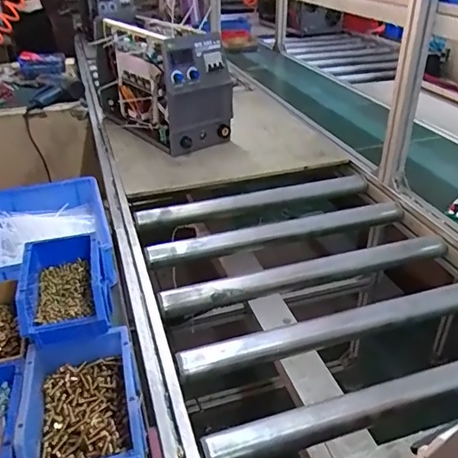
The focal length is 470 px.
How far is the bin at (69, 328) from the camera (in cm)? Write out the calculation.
Edges: (63, 238), (63, 341)
True span ≈ 14.0 cm
Span in the image = 341 − 238 = 103 px
Distance = focal length × true span ÷ span in the image = 470 × 14.0 ÷ 103 = 63.9 cm
